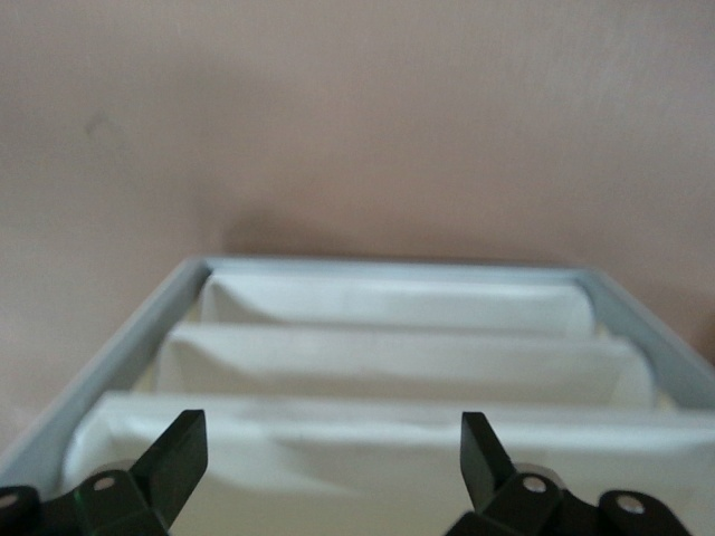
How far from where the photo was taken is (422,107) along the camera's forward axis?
262 millimetres

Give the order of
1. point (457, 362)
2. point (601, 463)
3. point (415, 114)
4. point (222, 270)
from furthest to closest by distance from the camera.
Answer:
1. point (222, 270)
2. point (415, 114)
3. point (457, 362)
4. point (601, 463)

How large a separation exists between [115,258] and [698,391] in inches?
14.34

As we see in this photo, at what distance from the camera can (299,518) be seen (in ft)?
0.62

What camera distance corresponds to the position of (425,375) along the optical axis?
0.788ft

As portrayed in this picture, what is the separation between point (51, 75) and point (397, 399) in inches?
11.34

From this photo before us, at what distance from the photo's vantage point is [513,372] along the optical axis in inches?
9.33

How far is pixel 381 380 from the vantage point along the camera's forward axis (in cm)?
24.1

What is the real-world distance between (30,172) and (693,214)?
44.5 centimetres

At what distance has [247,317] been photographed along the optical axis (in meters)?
0.30

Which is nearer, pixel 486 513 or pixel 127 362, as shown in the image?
pixel 486 513

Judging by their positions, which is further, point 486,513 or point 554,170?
point 554,170

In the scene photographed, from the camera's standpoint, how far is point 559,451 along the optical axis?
16.8 cm

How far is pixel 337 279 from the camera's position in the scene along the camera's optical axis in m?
0.29

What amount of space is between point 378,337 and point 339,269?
0.242 ft

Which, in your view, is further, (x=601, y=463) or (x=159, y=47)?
(x=159, y=47)

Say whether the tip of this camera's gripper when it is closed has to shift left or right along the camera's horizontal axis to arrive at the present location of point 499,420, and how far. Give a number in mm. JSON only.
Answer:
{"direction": "right", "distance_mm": 64}

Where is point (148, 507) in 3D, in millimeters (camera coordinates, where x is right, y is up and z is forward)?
(-44, -49, 90)

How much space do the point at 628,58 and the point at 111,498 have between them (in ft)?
1.01

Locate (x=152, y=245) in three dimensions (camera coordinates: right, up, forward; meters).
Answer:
(-0.151, 0.020, 0.312)

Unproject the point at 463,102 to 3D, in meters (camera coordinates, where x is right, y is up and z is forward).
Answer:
(0.061, 0.103, 0.259)

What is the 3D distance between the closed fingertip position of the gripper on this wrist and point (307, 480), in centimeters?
2.9

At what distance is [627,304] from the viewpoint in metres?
0.25

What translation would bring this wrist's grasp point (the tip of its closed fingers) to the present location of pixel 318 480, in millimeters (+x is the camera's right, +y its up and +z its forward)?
(-7, -23, 13)

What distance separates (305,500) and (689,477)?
0.515ft

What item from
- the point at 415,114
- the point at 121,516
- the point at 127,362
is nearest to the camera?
the point at 121,516

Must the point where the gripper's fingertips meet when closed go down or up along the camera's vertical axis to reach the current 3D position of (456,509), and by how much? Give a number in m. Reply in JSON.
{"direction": "down", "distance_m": 0.039}
